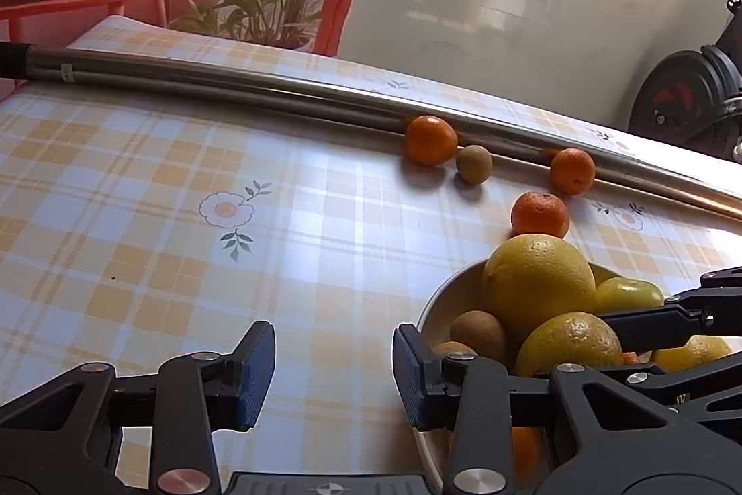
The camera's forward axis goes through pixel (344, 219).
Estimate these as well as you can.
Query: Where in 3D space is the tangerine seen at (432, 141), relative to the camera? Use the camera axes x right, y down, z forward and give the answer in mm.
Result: (71, -52, 344)
